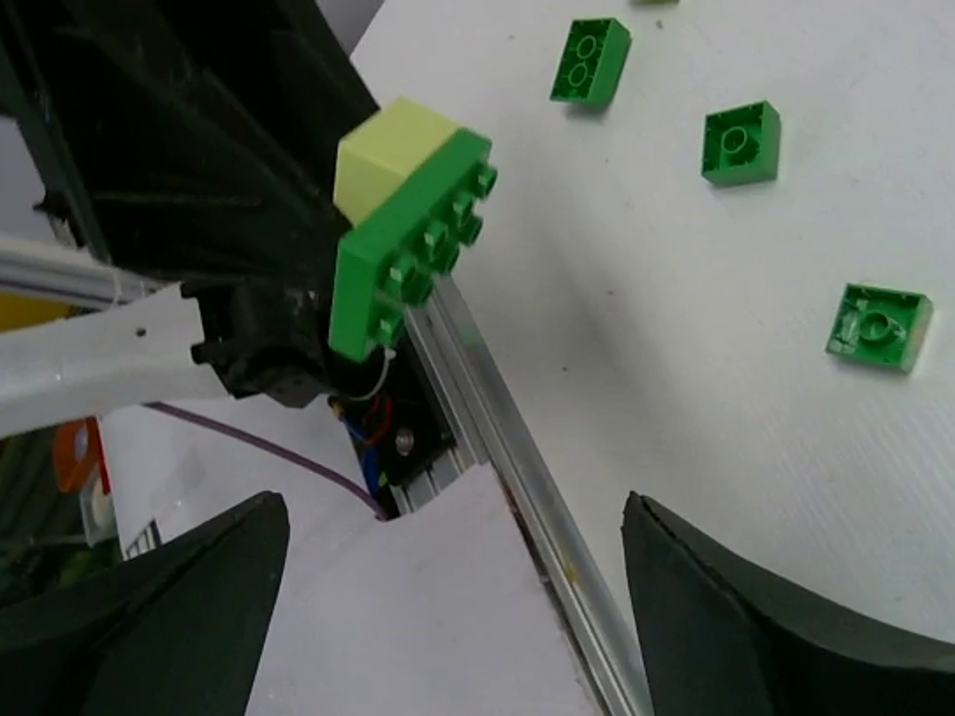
If I tell the robot to shift its gripper leftward in the camera frame, will that help it reach the dark green lego seen at (595, 53)? Return JSON.
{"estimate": "no"}
If the two were slid sideways, each keeping its distance from the camera, until they overlapped in the picture, which of the dark green lego seen at (595, 53) or the long green lego seen at (407, 245) would be partly hidden? Return JSON.
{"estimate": "the dark green lego"}
If each object's y is its pixel distance from the top edge of the image, which is nearer zero, the dark green lego seen at (595, 53) or the small green lego seen at (880, 326)? Return JSON.
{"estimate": "the dark green lego"}
If the small green lego seen at (880, 326) is towed to the right on screen, is it being pulled toward the long green lego seen at (407, 245)? Return JSON.
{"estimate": "no"}
If the dark green lego seen at (595, 53) were nudged slightly leftward in the image, would it get farther sideways from the long green lego seen at (407, 245)? Return JSON.
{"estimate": "no"}
